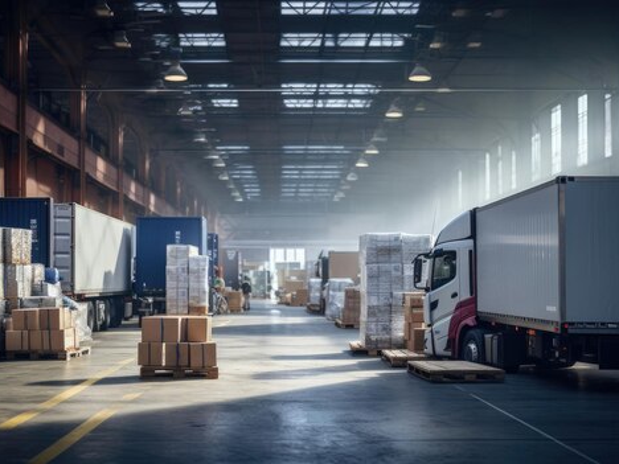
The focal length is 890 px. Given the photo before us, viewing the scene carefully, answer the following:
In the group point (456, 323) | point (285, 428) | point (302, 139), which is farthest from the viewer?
point (302, 139)

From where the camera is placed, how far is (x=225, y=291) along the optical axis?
142 ft

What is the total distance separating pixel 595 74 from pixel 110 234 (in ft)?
56.6

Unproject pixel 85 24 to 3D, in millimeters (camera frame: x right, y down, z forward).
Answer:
(-7334, -6795, 28841)

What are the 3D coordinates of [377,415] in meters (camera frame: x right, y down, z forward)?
(0.77, 2.07, 10.04)

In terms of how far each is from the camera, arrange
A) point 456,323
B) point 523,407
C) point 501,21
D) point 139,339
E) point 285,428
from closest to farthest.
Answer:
point 285,428 < point 523,407 < point 456,323 < point 139,339 < point 501,21

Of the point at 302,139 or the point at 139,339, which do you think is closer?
the point at 139,339

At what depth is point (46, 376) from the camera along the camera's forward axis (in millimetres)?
14208

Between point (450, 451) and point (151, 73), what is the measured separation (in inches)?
1089

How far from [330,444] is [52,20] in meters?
23.4

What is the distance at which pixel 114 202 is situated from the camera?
136ft

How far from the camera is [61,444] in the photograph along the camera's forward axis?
815cm

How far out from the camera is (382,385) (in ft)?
43.0

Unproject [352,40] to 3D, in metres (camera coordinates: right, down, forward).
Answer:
(1.41, -6.30, 29.23)

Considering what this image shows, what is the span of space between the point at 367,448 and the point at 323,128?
37.7 meters

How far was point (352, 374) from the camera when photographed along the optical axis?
48.0 feet

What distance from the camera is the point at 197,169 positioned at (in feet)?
199

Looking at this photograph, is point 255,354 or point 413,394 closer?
point 413,394

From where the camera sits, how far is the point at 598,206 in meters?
12.1

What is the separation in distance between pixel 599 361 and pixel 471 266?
13.3 feet

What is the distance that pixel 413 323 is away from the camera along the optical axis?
1790 cm

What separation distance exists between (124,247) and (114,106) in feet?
33.4

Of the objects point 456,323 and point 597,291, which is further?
point 456,323
